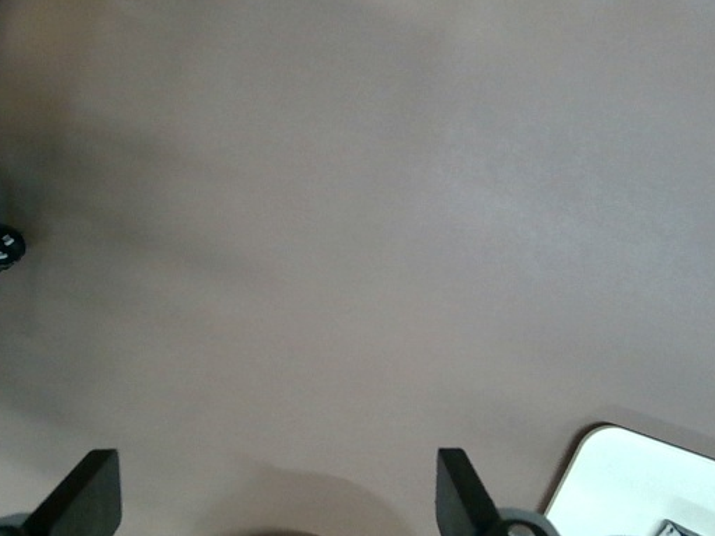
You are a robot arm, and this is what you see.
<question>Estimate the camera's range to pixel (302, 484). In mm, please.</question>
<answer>564 mm</answer>
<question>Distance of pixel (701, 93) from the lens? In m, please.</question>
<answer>0.489 m</answer>
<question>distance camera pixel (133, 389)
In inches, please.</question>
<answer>21.5 in</answer>
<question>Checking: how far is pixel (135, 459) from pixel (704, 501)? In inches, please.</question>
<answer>23.0 in</answer>
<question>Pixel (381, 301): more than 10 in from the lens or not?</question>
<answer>Yep</answer>
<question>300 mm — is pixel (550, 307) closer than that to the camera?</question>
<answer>Nope</answer>
